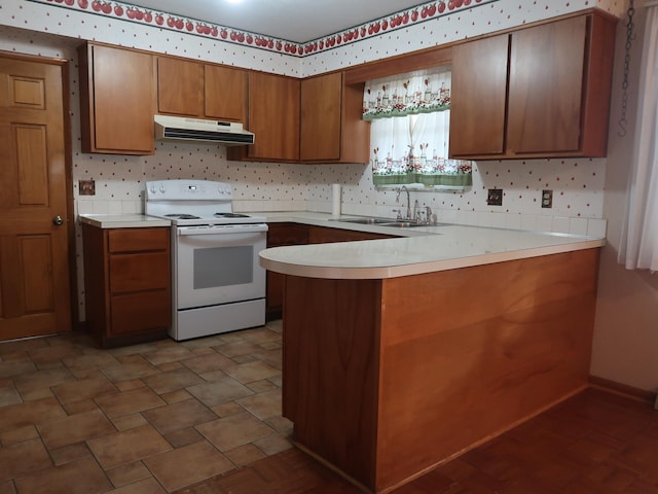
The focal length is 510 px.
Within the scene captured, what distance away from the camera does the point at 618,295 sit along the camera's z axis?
3.02 m

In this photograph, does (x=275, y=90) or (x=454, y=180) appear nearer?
(x=454, y=180)

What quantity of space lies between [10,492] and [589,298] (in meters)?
3.03

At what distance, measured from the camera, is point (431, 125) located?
3947mm

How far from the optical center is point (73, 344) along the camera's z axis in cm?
372

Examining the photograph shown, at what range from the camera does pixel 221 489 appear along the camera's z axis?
1996 mm

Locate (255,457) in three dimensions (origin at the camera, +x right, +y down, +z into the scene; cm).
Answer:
(-32, 91, 223)

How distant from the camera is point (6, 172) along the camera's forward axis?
365cm

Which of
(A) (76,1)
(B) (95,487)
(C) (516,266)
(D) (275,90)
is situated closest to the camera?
(B) (95,487)

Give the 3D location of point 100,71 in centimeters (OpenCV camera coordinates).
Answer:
(-164, -126, 369)

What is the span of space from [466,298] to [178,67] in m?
3.03

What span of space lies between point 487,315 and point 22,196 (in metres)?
3.33

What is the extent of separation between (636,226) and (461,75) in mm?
1410

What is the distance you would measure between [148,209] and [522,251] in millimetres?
2951

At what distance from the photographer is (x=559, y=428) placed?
2.59 meters

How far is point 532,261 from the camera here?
2551mm

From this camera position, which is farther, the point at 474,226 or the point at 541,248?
the point at 474,226

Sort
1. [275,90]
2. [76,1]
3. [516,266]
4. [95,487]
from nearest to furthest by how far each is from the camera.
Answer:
1. [95,487]
2. [516,266]
3. [76,1]
4. [275,90]

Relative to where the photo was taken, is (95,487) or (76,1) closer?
(95,487)

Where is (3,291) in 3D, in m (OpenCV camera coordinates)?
(-2.35, 0.32, 3.72)

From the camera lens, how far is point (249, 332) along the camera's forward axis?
4.07m

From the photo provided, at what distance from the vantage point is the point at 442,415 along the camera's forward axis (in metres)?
2.19

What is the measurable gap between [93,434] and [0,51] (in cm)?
273
